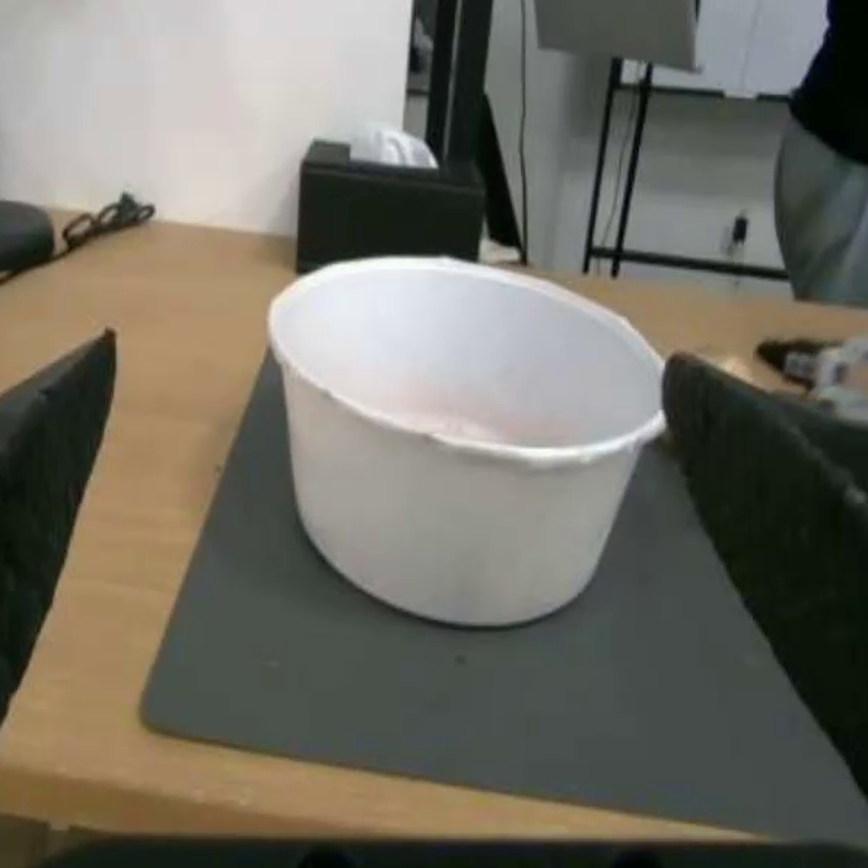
Edge to edge, the white bowl spans seventeen centimetres.
The distance from the camera to the white bowl is fifty-one centimetres.
